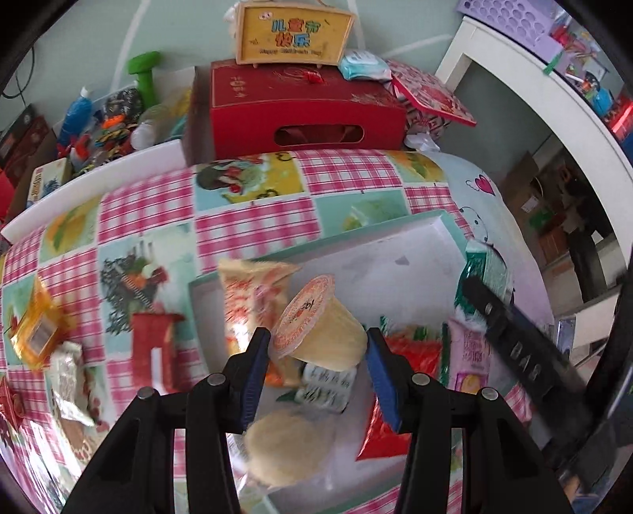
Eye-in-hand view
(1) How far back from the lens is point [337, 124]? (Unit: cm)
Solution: About 34 centimeters
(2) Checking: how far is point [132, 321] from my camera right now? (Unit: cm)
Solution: About 16 centimeters
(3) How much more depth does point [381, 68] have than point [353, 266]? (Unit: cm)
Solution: About 9 centimeters
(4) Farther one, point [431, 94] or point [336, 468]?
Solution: Point [431, 94]
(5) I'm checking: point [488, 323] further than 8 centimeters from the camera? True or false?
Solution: True
